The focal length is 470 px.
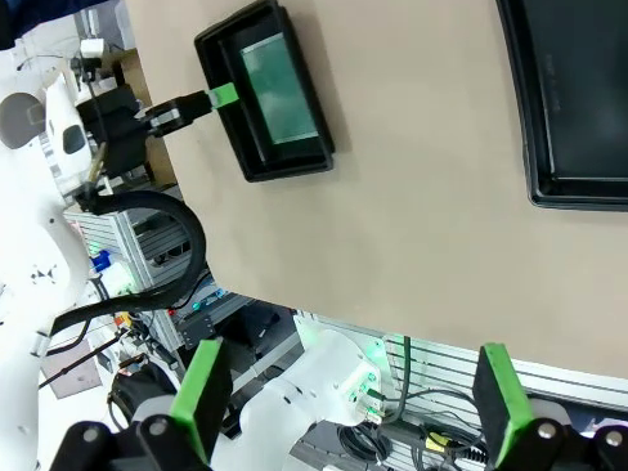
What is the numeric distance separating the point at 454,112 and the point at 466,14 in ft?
0.284

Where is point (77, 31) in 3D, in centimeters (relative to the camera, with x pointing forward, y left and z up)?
(284.6, 176.3, 147.6)

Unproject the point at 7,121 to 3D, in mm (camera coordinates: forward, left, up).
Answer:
(1557, 1271, 454)

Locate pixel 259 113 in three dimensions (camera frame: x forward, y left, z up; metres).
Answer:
(0.538, 0.067, 0.146)

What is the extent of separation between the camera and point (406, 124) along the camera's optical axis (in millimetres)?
416

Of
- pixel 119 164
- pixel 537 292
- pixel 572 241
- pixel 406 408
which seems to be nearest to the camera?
pixel 572 241

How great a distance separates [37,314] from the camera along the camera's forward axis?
42.7cm

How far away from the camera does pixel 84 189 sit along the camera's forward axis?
42.9 centimetres

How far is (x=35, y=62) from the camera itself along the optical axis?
8.766 ft

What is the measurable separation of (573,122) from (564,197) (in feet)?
0.192

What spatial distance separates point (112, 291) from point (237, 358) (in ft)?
3.571

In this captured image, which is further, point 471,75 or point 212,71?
point 212,71

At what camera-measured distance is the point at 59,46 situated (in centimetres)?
277.4

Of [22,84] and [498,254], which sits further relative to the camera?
[22,84]

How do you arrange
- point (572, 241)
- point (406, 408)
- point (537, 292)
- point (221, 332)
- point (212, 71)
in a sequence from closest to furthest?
point (572, 241), point (537, 292), point (212, 71), point (406, 408), point (221, 332)

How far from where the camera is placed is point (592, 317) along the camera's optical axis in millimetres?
357

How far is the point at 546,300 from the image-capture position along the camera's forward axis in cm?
38.6

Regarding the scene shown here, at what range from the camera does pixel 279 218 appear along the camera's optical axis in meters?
0.615

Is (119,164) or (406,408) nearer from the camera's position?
(119,164)

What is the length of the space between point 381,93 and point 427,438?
2.134 ft

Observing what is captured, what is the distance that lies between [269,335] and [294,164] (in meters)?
2.194

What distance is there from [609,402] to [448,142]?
45.1cm

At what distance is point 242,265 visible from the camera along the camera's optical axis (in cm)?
74.5
